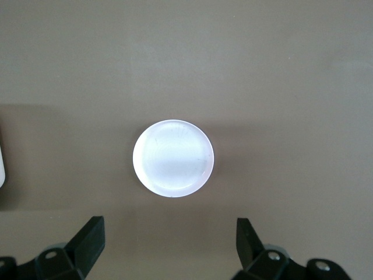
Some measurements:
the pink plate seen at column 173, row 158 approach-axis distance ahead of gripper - 367 mm.
